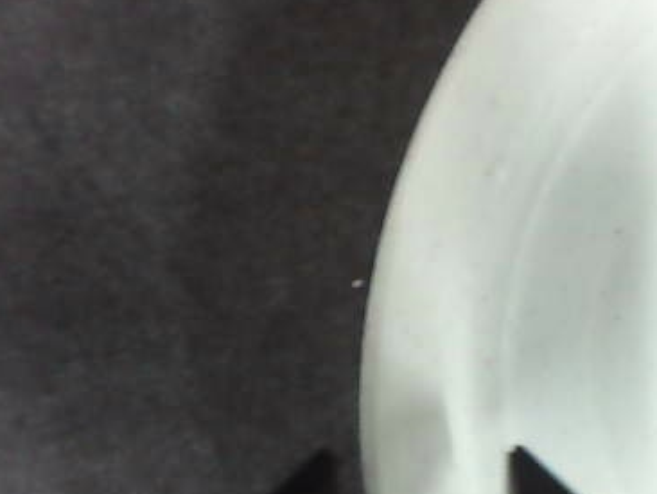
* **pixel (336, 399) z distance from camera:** 0.14 m
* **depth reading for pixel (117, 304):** 0.14 m
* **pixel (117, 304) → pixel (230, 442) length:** 0.03 m
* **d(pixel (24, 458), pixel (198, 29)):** 0.08 m
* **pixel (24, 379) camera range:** 0.14 m
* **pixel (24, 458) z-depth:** 0.14 m
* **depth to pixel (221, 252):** 0.14 m
